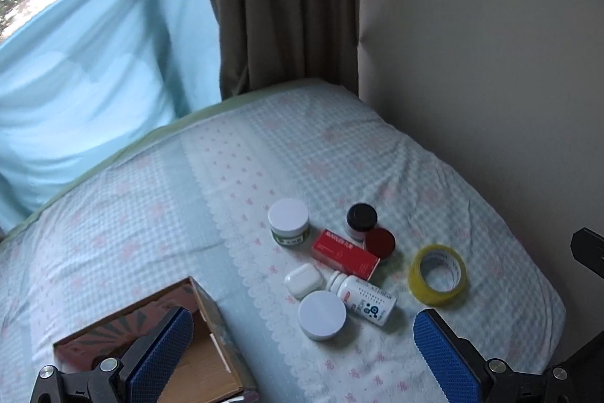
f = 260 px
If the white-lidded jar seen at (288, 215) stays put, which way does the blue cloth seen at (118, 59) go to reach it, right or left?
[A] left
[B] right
B
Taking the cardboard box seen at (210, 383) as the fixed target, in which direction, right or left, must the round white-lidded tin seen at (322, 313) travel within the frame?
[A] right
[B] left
B
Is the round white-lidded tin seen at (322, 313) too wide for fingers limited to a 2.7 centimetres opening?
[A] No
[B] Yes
B
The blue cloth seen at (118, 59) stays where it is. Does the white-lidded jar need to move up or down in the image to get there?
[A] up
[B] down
A
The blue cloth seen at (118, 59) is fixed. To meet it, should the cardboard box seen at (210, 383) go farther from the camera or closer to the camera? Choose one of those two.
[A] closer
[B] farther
B
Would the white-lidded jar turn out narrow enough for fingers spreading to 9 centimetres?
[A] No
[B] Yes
B
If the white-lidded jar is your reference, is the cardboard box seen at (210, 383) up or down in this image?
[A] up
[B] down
B
